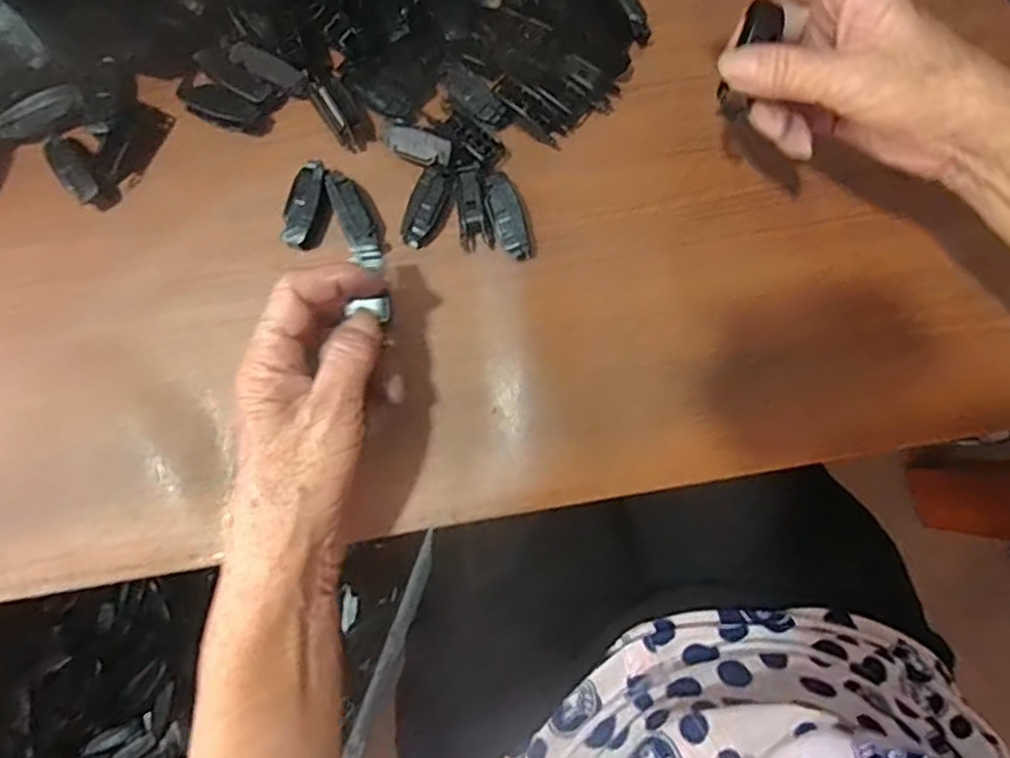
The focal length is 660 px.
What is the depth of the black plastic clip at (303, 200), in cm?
36.5
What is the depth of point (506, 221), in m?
0.357
